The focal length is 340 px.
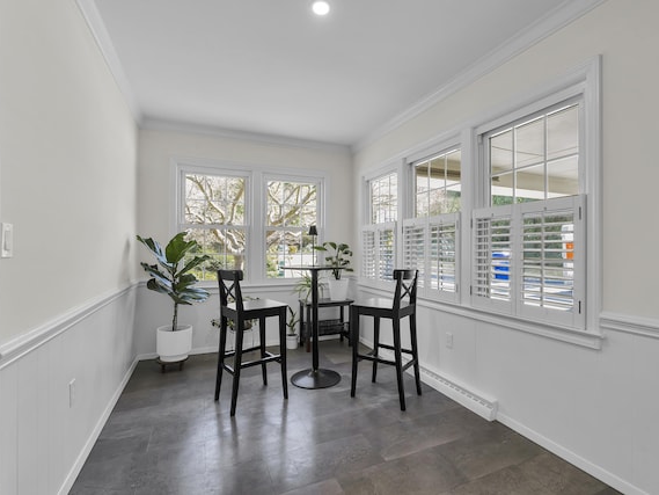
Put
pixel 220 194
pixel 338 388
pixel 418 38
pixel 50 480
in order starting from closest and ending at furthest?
pixel 50 480
pixel 418 38
pixel 338 388
pixel 220 194

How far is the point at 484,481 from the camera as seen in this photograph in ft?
5.61

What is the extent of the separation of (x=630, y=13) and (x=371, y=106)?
1996 mm

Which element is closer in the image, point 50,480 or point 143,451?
point 50,480

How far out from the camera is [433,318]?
2.98m

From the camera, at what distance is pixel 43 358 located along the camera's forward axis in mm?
1492

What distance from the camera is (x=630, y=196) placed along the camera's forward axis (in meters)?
1.61

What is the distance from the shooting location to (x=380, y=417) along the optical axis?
2.35m

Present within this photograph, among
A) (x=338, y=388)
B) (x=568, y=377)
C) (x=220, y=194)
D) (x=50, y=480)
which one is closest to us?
(x=50, y=480)

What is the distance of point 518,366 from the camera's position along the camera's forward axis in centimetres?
216

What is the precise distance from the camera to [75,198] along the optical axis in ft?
6.23

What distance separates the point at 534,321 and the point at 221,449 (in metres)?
2.02

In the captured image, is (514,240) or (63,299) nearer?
(63,299)

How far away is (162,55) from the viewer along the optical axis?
8.20 feet

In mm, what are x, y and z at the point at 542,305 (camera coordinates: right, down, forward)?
(1297, 352, 2027)

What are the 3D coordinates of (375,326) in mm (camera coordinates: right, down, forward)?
(414, 694, 3006)

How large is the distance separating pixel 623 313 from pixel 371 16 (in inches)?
83.7

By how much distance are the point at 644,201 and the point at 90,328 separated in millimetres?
3044

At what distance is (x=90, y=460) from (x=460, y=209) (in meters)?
2.93

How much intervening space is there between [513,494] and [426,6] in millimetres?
2607

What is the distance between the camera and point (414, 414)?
2398mm

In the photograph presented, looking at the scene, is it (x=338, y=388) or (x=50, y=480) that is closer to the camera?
(x=50, y=480)

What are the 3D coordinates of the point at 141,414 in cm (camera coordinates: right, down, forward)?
(-132, 118, 248)
